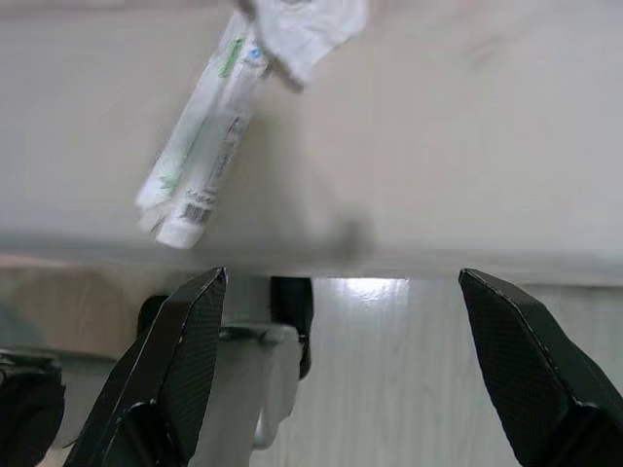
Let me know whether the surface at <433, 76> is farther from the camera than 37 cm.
no
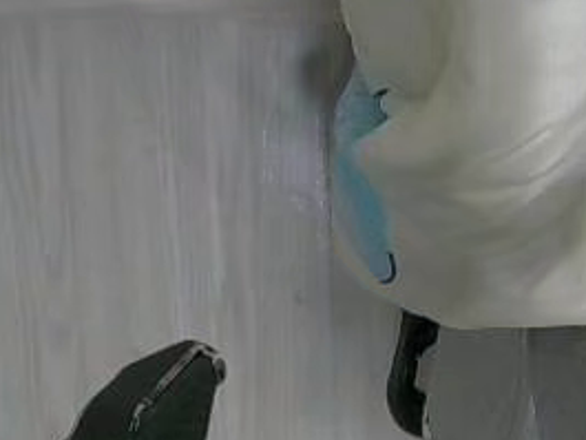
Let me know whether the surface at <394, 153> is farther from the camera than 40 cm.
no
